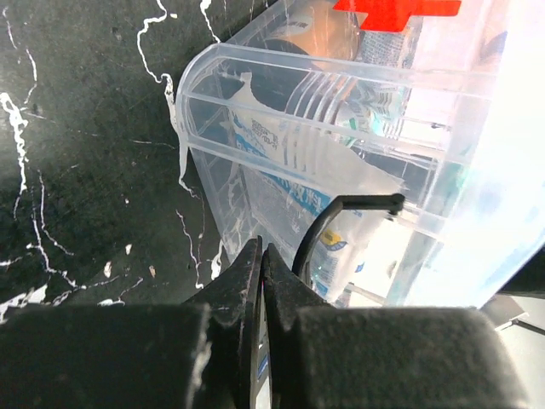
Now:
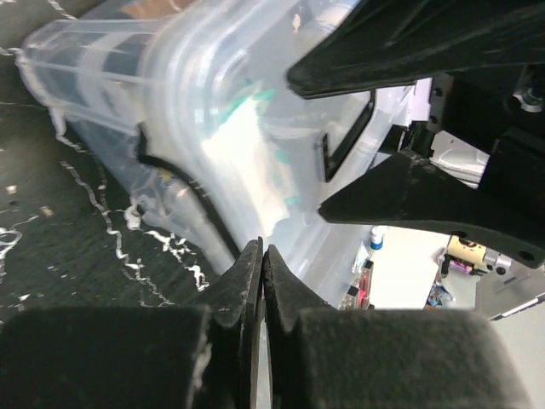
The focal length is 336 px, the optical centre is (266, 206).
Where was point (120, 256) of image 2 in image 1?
hidden
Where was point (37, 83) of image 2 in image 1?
[176, 114]
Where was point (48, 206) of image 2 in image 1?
[154, 266]
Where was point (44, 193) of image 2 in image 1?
[154, 248]
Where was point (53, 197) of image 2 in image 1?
[160, 253]
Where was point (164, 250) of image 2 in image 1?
hidden
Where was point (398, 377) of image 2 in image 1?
on the gripper
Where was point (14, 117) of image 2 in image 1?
[148, 158]
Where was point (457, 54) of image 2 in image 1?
out of view
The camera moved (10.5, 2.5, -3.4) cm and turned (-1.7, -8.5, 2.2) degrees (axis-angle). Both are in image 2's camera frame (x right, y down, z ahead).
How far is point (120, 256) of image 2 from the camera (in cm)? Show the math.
In image 1: hidden, so can't triangulate
Depth by eye ≈ 25.9 cm
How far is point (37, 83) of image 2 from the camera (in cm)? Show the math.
In image 1: (176, 114)
Lens distortion: small
Without the rotation = (176, 114) rotated by (1.7, 8.5, -2.2) degrees = (224, 109)
Parallax in x = 224 - 37 = 187 px
Pixels from centre = 224 - 266 = -42 px
Depth = (focal length × move right - pixels from centre × move ahead) / parallax = (336 × 10.5 - (-42) × (-3.4)) / 187 = (3528 - 142.8) / 187 = 3385.2 / 187 = 18.1 cm
